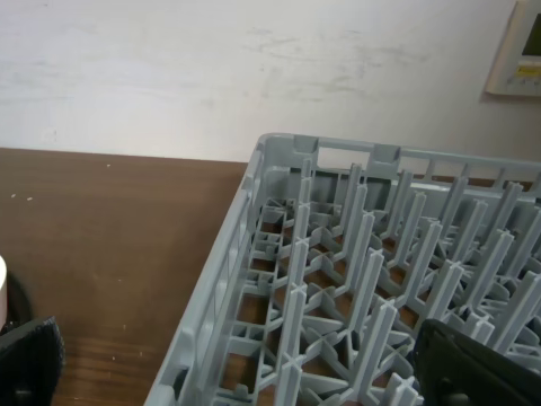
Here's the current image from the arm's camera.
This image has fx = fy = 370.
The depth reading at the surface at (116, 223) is 436 millimeters.
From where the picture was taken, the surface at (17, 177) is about 512 millimeters away.
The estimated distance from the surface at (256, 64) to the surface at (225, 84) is 55 millimeters.
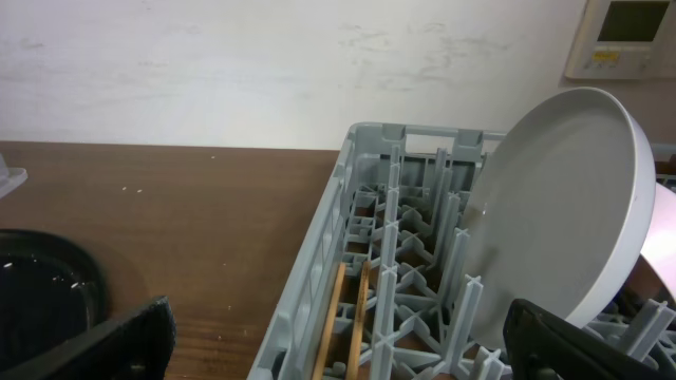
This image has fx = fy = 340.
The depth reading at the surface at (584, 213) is 213 millimeters.
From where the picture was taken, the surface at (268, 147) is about 632 millimeters away.
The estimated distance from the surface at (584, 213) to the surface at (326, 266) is 179 millimeters.
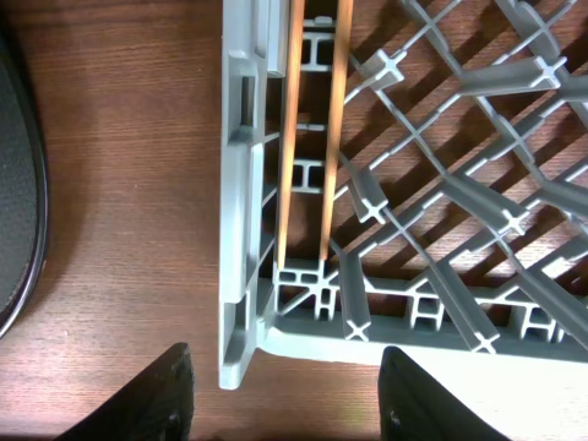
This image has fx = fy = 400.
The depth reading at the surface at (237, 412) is 305 millimeters.
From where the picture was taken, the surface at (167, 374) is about 75 millimeters away.
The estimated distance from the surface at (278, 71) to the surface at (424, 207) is 112 millimeters.
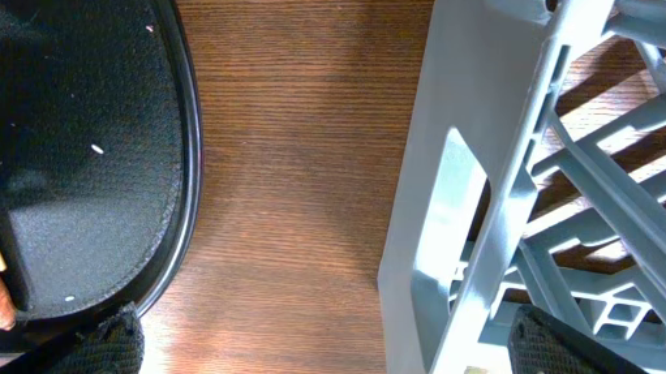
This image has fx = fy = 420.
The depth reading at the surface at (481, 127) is 102 millimeters.
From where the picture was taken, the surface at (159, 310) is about 265 millimeters away.
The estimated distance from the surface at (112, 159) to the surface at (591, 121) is 225 millimeters.
